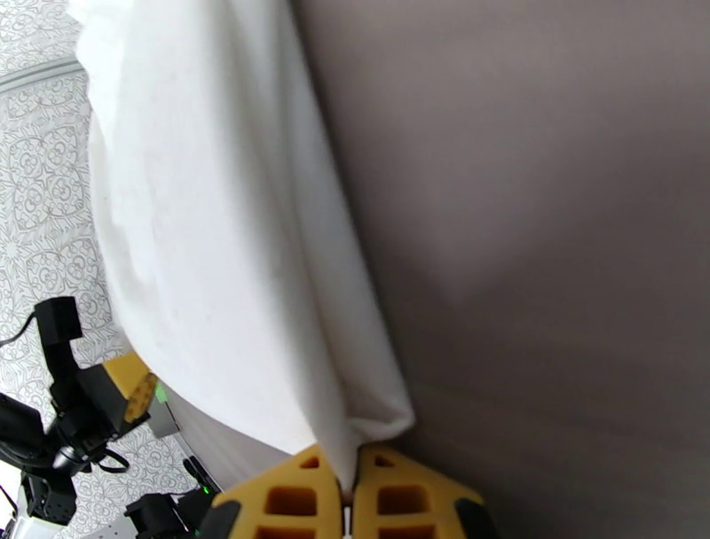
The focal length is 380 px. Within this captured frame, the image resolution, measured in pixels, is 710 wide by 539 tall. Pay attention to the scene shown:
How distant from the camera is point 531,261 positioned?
4.9cm

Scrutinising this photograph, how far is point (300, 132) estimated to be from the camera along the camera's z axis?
0.227 feet

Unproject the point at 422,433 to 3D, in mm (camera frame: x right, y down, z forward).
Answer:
(15, 37, 79)

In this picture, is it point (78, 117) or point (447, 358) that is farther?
point (78, 117)

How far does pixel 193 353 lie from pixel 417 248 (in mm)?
126

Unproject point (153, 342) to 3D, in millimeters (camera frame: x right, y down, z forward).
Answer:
(-118, 41, 194)

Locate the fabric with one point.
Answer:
[222,230]

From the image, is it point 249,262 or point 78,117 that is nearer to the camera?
point 249,262

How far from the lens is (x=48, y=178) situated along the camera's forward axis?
0.49 meters

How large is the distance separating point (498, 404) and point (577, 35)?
0.198 feet

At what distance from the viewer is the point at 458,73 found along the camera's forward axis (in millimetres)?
47

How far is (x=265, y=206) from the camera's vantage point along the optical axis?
71 millimetres

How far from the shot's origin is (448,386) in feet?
0.22

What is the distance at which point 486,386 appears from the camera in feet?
0.20

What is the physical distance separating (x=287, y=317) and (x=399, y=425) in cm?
3.4

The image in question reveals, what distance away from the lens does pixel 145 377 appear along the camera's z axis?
252 millimetres

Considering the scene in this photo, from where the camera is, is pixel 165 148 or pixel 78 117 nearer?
pixel 165 148

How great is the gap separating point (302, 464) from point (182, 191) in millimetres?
90
